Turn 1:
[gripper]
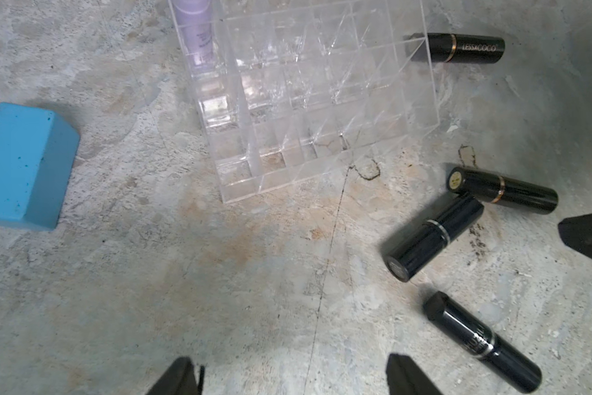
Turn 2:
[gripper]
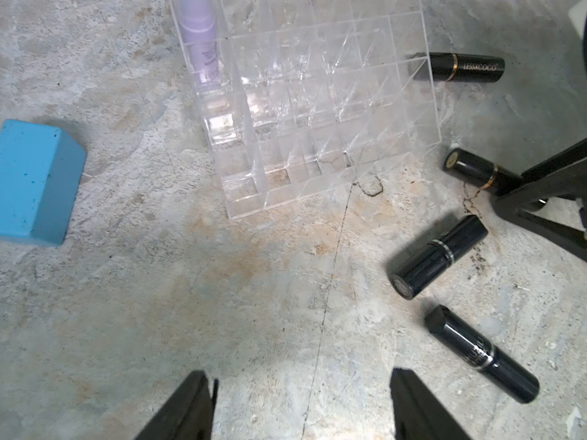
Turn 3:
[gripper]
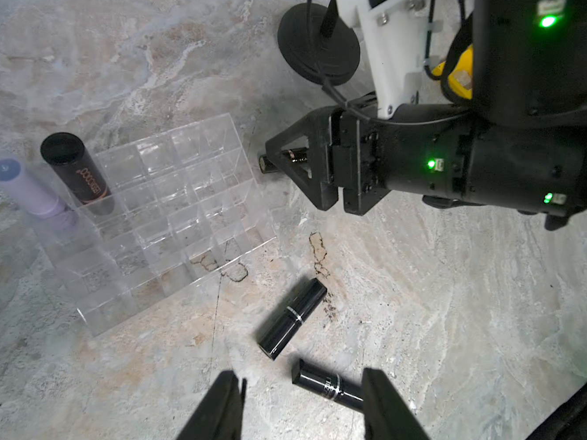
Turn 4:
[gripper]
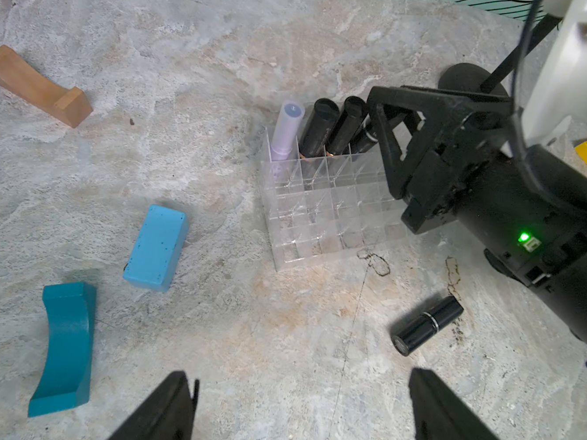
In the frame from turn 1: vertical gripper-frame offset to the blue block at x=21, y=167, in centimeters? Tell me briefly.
3.4 centimetres up.
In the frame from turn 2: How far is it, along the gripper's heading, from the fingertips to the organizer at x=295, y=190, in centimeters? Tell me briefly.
13.0 centimetres in the pointing direction.
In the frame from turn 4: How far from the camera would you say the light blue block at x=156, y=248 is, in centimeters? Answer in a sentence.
It's 22.4 centimetres away.
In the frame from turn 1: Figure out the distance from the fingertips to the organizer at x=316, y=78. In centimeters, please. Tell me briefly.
About 19.0 centimetres straight-line.
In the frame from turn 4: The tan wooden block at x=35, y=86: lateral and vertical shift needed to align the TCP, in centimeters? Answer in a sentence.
Shift 23.3 centimetres to the left and 6.7 centimetres up.
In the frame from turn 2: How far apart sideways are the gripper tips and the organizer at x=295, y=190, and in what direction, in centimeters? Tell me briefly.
0.4 centimetres to the left, roughly.
